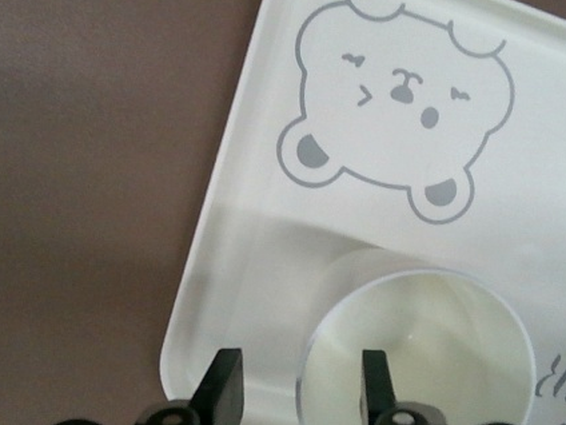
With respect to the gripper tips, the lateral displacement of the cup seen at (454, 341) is 6.3 cm right.
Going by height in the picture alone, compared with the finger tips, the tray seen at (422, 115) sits higher.
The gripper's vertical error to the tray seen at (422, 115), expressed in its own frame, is 9.4 cm up.
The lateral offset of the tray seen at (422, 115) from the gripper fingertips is 5.1 cm right.
